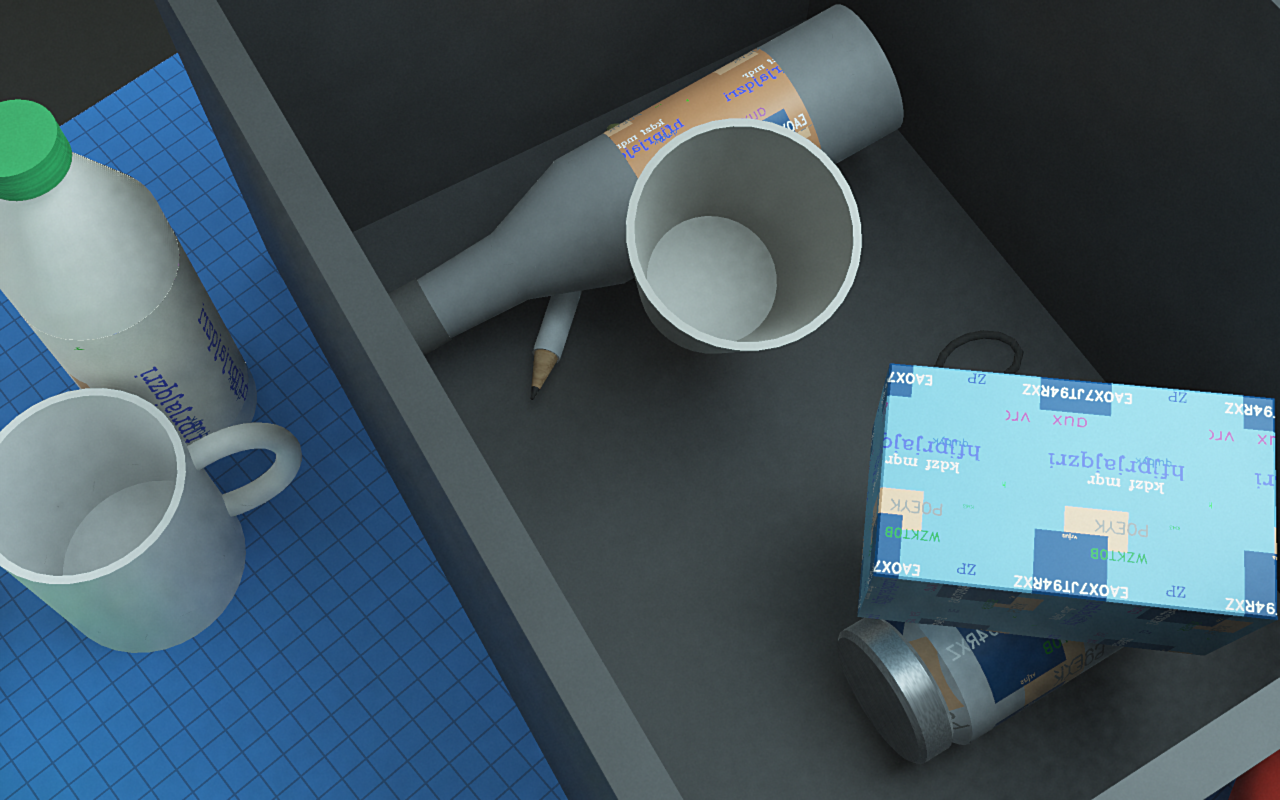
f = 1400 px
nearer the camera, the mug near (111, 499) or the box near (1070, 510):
The box
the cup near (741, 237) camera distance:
578 millimeters
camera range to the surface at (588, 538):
578 millimeters
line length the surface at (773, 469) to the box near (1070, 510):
174 millimeters
